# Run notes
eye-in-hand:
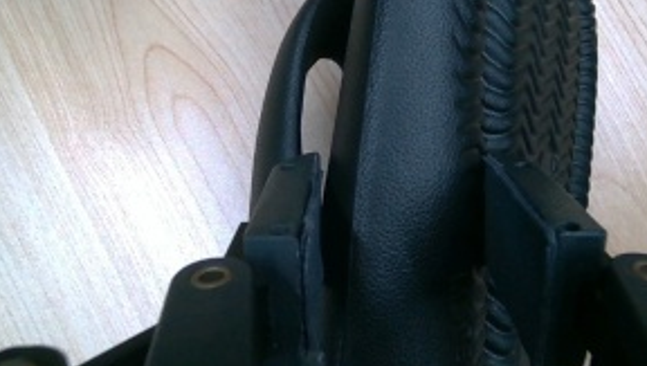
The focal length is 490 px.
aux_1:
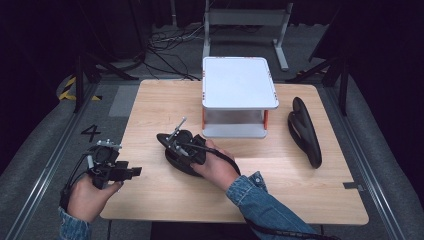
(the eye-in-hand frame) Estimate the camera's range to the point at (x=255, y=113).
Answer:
The point at (x=255, y=113) sits about 182 millimetres away.
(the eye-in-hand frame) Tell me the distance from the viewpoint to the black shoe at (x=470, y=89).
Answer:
The depth is 95 millimetres.
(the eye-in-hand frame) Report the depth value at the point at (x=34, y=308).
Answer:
The point at (x=34, y=308) sits about 178 millimetres away.
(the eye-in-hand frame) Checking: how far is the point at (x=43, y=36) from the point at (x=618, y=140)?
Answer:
Looks like 221 millimetres.
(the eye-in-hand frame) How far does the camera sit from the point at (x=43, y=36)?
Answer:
Close to 186 millimetres.
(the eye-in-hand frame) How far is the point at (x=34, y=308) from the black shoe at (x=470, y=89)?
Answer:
roughly 164 millimetres
